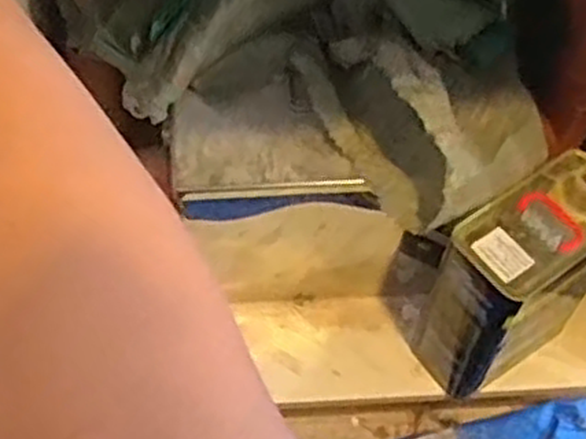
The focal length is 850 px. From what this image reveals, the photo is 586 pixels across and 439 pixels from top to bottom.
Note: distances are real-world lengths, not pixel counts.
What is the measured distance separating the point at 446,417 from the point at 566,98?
1.319 ft

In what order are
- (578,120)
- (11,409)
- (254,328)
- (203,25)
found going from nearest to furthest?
(11,409) < (203,25) < (578,120) < (254,328)

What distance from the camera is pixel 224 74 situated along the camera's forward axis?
82.3cm

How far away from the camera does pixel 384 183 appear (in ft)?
2.584

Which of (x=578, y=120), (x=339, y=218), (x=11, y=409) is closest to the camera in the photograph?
(x=11, y=409)

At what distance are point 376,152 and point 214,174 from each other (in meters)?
0.154

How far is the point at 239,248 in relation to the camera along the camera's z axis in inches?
39.22

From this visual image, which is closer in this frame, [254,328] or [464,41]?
[464,41]

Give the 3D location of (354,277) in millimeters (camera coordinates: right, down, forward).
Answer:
(74, 70, 1023)

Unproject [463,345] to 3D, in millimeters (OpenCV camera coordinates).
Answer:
(165, 122, 833)

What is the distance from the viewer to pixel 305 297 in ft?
3.296

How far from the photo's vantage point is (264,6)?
2.650 feet

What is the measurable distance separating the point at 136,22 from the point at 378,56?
0.244 m

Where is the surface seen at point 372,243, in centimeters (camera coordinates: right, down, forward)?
(9.7, 2.9, 103.9)

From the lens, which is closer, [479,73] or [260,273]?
[479,73]

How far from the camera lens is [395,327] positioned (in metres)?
0.970

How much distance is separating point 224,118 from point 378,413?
16.74 inches

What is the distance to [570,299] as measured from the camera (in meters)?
1.025

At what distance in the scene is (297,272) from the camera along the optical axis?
1044 millimetres

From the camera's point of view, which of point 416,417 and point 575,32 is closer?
point 575,32

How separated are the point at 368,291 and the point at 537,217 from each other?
0.939ft

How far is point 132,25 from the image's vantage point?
815 mm

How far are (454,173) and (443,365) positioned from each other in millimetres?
297
